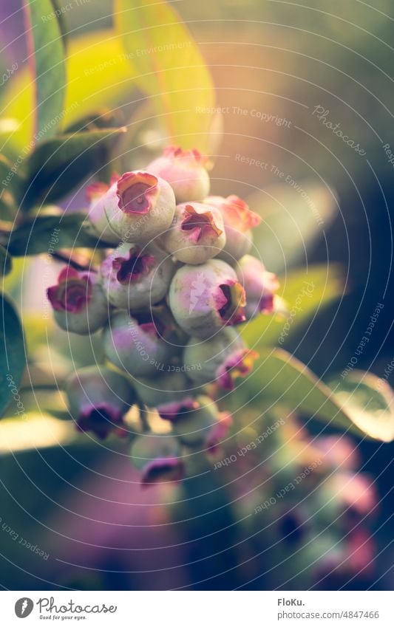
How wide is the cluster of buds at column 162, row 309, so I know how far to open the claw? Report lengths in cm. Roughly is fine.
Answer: 3 cm
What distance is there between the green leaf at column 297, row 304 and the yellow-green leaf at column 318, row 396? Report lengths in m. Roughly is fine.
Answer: 0.02 m
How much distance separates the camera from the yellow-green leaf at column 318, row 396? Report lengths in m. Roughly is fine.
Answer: 0.13 m
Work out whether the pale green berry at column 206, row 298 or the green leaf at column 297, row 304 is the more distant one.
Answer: The green leaf
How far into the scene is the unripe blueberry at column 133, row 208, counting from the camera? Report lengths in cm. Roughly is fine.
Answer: 11 cm
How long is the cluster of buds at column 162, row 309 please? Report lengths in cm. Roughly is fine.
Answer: 4 cm
